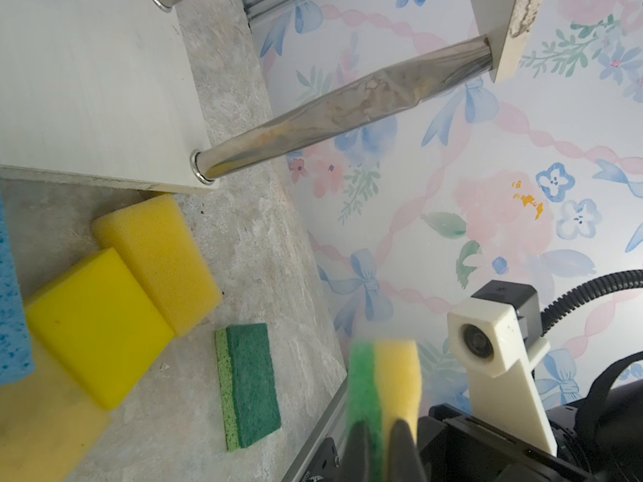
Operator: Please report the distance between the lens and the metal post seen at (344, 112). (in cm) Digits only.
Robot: 29.8
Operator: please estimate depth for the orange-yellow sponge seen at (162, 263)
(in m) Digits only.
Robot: 0.338
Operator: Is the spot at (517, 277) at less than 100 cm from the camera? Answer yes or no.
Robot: Yes.
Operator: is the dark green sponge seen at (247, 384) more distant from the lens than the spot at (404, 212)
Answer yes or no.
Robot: No.
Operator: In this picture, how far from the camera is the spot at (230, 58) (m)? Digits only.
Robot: 0.597
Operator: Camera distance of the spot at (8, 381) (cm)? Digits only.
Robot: 21.3
